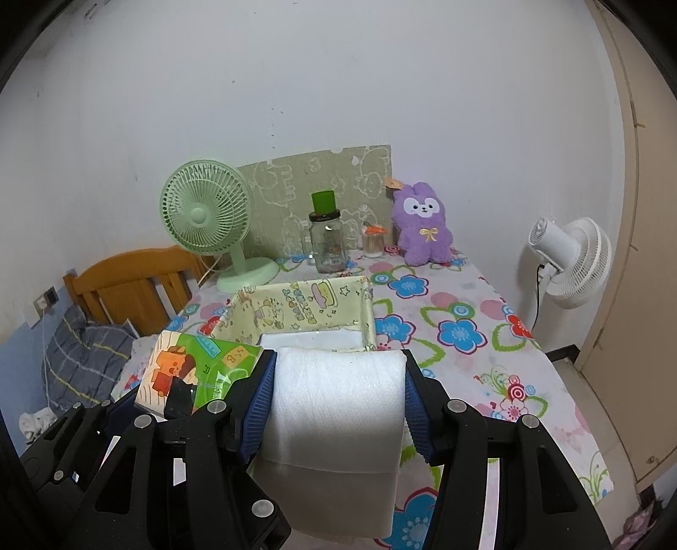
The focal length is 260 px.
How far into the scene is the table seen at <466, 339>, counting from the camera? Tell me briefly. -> Its depth is about 35.5 centimetres.
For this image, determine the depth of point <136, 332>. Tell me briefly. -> 82.8 centimetres from the camera.
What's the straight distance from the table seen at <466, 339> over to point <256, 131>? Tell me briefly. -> Best guess: 67.2 centimetres.
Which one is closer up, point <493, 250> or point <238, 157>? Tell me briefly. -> That would be point <238, 157>.
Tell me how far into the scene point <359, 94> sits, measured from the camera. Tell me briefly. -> Its depth is about 52.0 centimetres.
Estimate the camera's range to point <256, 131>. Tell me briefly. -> It's about 57.0 centimetres away.
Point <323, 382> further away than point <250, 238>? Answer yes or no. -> no
